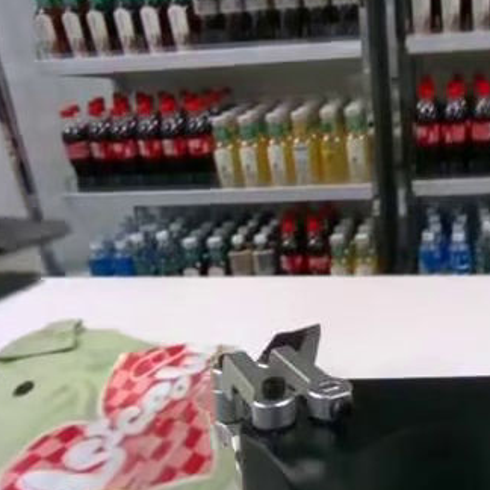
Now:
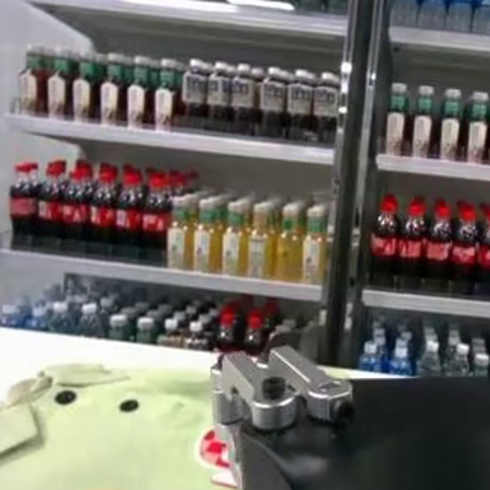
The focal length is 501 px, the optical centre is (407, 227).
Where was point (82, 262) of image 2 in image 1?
[144, 194]
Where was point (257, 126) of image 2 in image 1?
[277, 28]
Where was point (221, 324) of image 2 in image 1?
[283, 233]
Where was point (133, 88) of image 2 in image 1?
[145, 10]
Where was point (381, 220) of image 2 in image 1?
[421, 107]
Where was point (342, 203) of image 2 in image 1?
[377, 92]
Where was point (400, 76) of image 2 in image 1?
out of view
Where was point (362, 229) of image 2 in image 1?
[402, 117]
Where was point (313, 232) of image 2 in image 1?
[354, 131]
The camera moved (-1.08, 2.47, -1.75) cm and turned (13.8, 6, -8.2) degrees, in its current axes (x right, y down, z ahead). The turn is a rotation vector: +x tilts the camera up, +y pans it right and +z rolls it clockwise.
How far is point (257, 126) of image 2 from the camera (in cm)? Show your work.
In image 1: (277, 28)
Lens distortion: small
Corrected for the turn = (277, 28) rotated by (-13.8, -6, 8.2) degrees = (251, 135)
Parallax in y = 135 − 126 = 9 px, too small to triangulate
Estimated depth ≈ 135.4 cm
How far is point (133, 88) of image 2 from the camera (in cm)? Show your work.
In image 1: (145, 10)
Lens distortion: small
Corrected for the turn = (145, 10) rotated by (-13.8, -6, 8.2) degrees = (124, 97)
Parallax in x = 124 − 133 = -9 px, too small to triangulate
Estimated depth ≈ 132.9 cm
